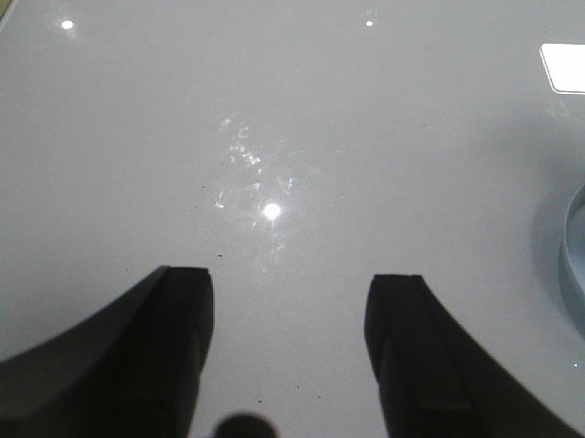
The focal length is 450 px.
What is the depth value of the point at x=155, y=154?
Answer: roughly 0.421 m
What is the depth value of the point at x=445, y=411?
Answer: roughly 0.071 m
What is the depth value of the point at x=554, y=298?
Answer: roughly 0.343 m
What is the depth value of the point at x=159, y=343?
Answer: roughly 0.085 m
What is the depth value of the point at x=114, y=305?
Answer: roughly 0.091 m
